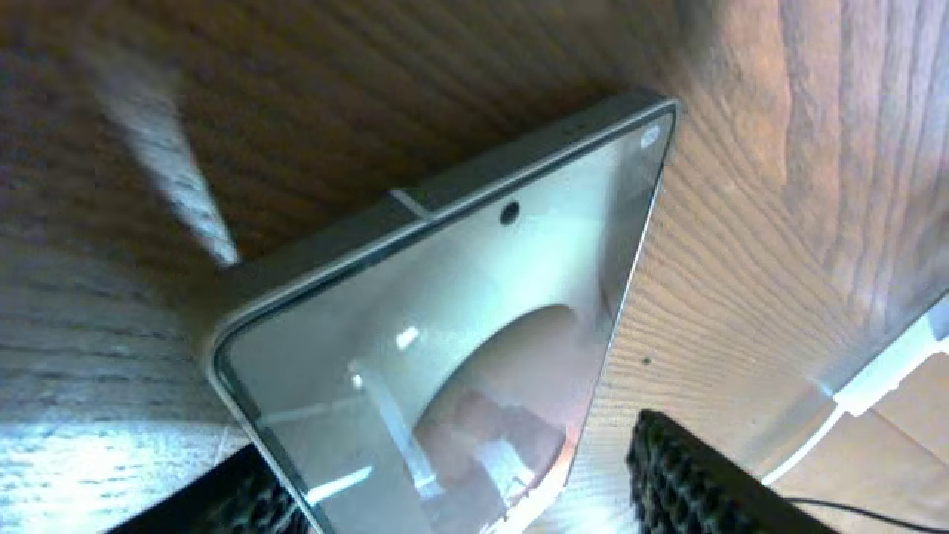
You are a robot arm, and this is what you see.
> In the wrist camera image, what side-to-side and up-down translation aligns the tool tip with the phone seen at (x=404, y=341), in inches?
left 0 inches and up 1 inch
> please estimate depth for the phone seen at (x=404, y=341)
[inches]
3 inches
